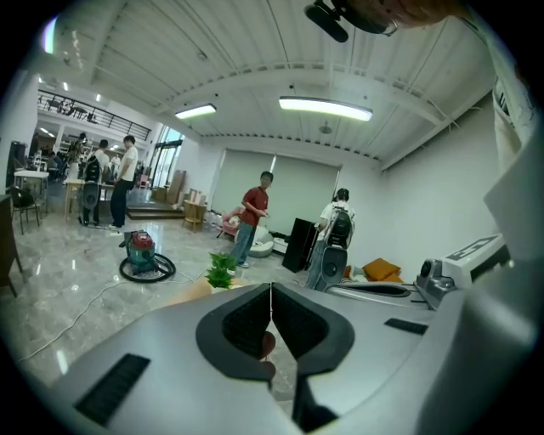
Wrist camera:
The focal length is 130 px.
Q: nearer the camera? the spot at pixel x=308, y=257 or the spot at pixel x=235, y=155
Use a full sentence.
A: Of the spot at pixel x=308, y=257 and the spot at pixel x=235, y=155, the lower depth value goes to the spot at pixel x=308, y=257.
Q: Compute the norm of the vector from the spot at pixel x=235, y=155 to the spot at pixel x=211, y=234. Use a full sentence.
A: The direct distance between the spot at pixel x=235, y=155 and the spot at pixel x=211, y=234 works out to 252 cm.
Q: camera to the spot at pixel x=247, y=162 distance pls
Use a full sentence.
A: In this image, the depth of the spot at pixel x=247, y=162 is roughly 364 cm.
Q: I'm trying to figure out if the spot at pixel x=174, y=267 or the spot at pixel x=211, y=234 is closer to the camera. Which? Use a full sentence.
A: Of the spot at pixel x=174, y=267 and the spot at pixel x=211, y=234, the shallower in depth is the spot at pixel x=174, y=267.
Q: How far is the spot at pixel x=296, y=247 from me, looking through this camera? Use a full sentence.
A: The distance from the camera to the spot at pixel x=296, y=247 is 248 cm.
